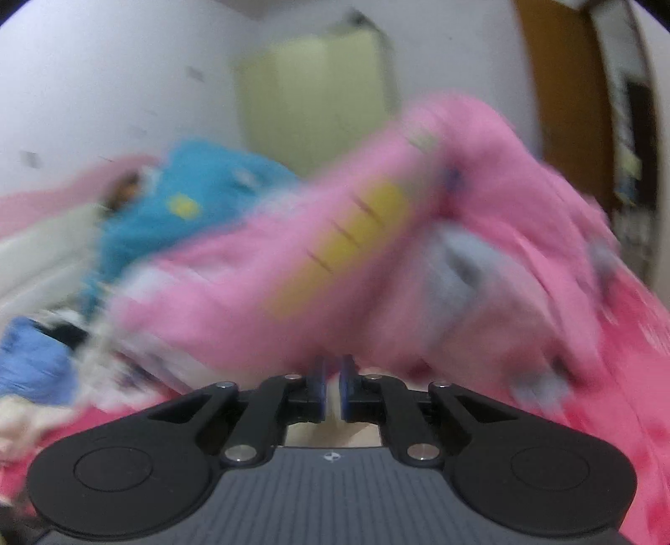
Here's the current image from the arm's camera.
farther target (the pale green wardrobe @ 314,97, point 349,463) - the pale green wardrobe @ 314,97
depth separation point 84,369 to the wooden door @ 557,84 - 709 mm
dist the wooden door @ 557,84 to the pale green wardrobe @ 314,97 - 1583 mm
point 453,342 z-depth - 369 mm
